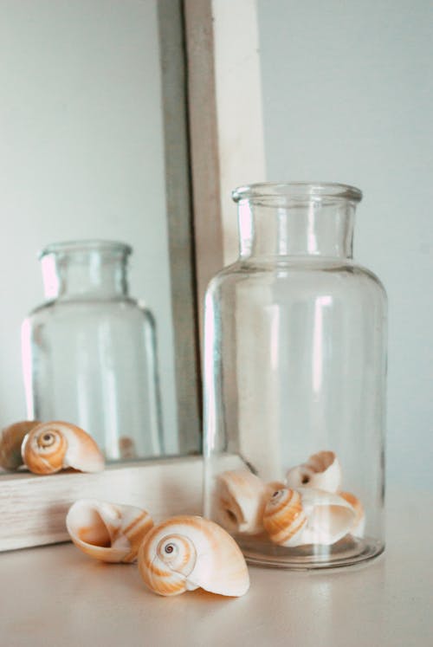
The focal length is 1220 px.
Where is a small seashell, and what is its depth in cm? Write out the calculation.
Pixel: (192, 559)
Edge pixels: (139, 549), (247, 569)
Apparent size = sqrt((247 - 139)^2 + (569 - 549)^2) = 110 px
Real size ≈ 3.9 cm
Depth = focal length * real size / apparent size = 1220 * 3.9 / 110 = 43.3 cm
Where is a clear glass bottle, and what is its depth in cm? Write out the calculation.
Pixel: (297, 383)
Edge pixels: (292, 183), (300, 567)
Apparent size = sqrt((300 - 292)^2 + (567 - 183)^2) = 384 px
Real size ≈ 16.0 cm
Depth = focal length * real size / apparent size = 1220 * 16.0 / 384 = 50.8 cm
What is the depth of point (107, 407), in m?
0.593
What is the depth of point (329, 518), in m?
0.480
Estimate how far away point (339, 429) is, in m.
0.505
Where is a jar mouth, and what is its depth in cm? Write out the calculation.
Pixel: (297, 192)
Edge pixels: (231, 194), (361, 192)
Apparent size = sqrt((361 - 231)^2 + (194 - 192)^2) = 130 px
Real size ≈ 5.3 cm
Depth = focal length * real size / apparent size = 1220 * 5.3 / 130 = 49.7 cm
